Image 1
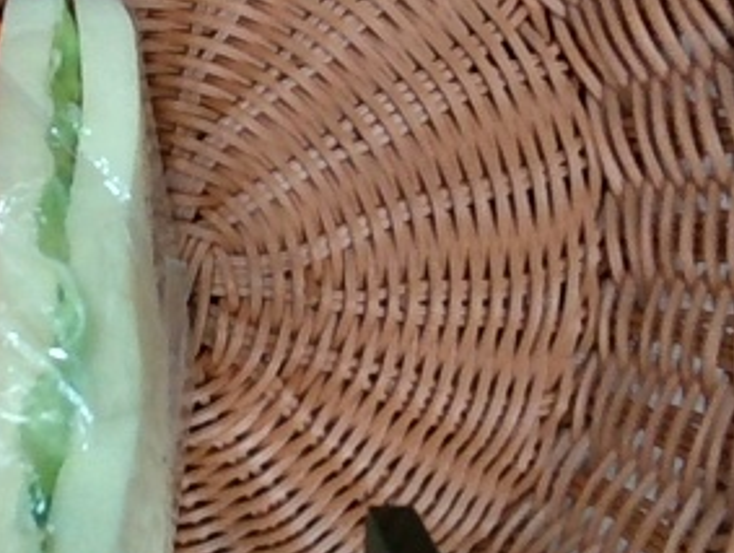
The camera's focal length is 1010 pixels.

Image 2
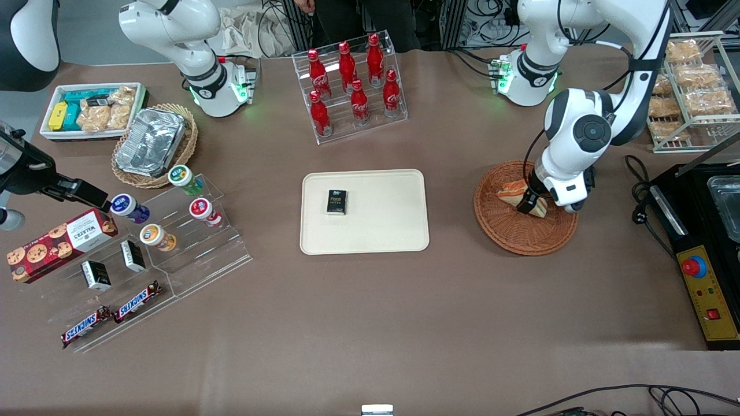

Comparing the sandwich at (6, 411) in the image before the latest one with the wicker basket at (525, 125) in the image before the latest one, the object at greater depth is the wicker basket.
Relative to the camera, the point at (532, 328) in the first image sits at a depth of 247 mm.
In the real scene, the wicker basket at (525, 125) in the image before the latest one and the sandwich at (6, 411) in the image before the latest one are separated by 137 mm, point to point.
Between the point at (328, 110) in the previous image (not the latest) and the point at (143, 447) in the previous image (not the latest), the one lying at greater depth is the point at (328, 110) in the previous image (not the latest).
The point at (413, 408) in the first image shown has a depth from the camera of 248 mm.
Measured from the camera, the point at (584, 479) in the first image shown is 253 mm away.
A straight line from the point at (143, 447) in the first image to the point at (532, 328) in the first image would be 114 mm long.
